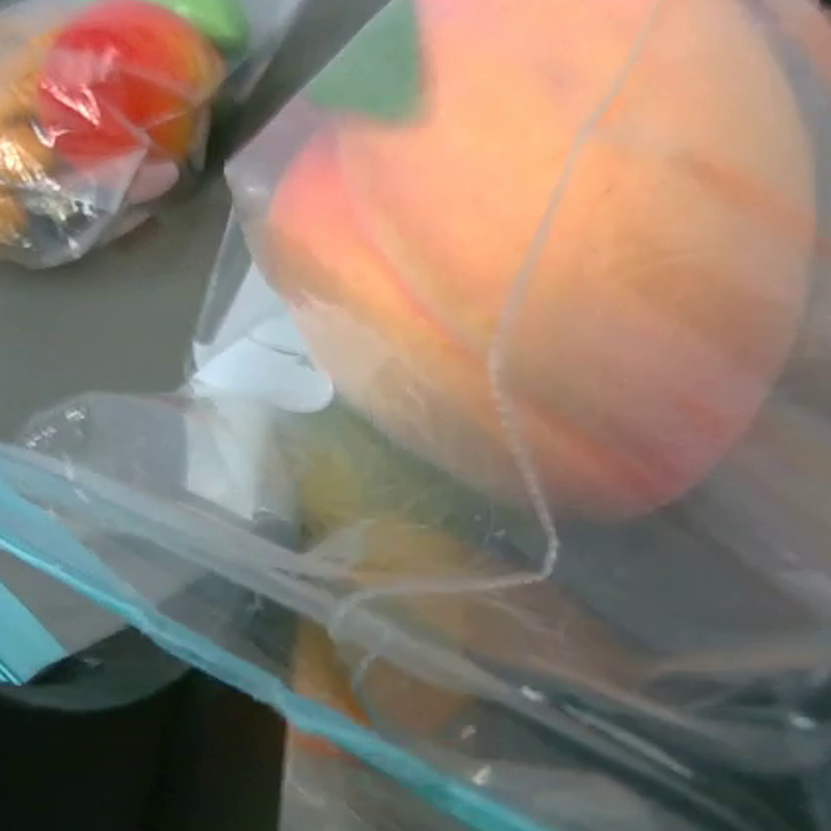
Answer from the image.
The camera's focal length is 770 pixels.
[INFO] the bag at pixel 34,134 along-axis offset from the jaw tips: 21.3 centimetres
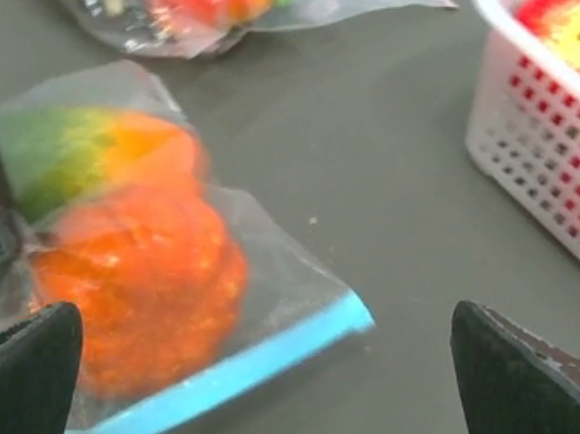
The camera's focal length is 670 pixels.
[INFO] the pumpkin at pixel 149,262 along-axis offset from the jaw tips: 5.8 centimetres
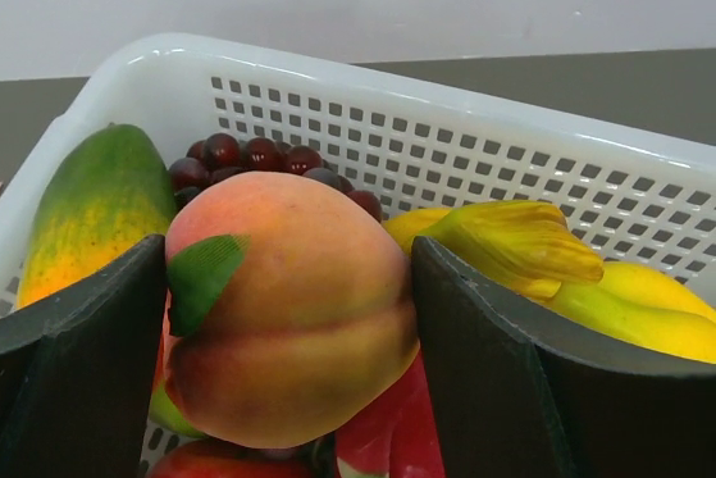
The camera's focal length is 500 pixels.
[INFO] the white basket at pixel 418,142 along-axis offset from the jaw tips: 8.4 centimetres
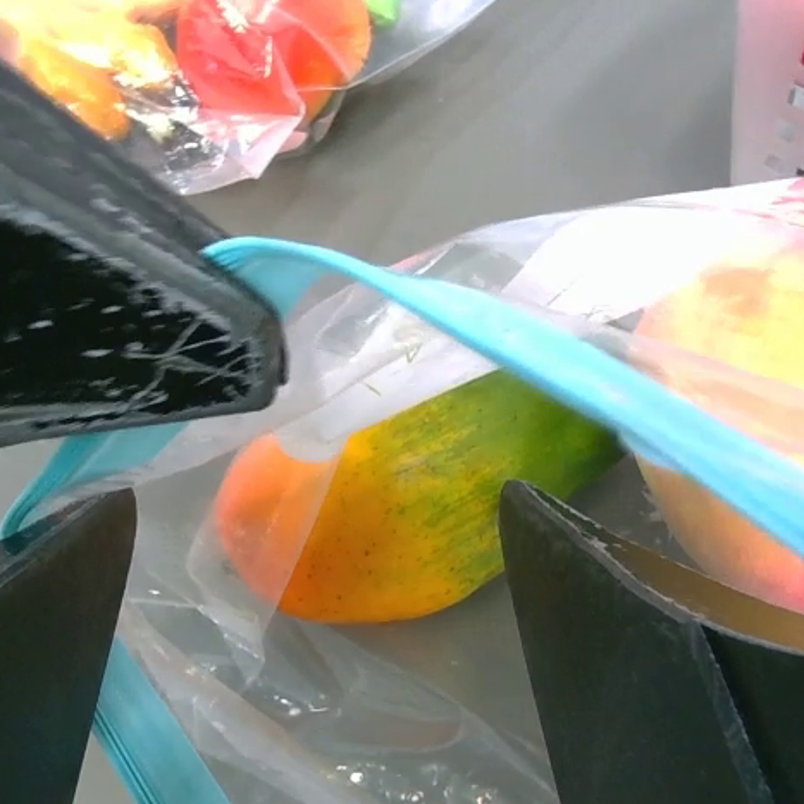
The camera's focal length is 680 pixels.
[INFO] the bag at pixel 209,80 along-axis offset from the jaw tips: 16.8 centimetres
